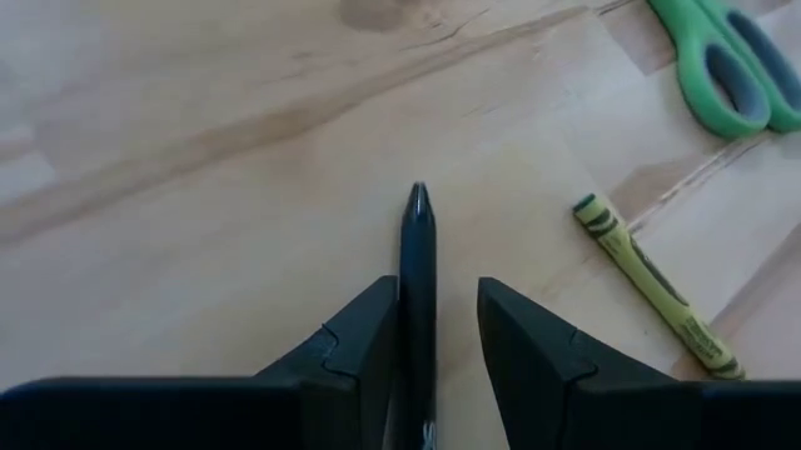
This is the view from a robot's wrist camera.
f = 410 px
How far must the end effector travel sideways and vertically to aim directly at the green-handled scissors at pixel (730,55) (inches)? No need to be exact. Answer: right: 6 inches and up: 3 inches
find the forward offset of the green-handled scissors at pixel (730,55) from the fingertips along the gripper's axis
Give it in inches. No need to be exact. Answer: 4 inches
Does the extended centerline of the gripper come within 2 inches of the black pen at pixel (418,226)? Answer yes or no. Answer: yes
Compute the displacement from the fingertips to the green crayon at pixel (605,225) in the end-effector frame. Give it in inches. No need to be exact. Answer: right: 2 inches, up: 0 inches and forward: 1 inch
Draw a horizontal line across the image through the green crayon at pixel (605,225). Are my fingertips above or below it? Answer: below
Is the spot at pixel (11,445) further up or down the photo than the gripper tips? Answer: down
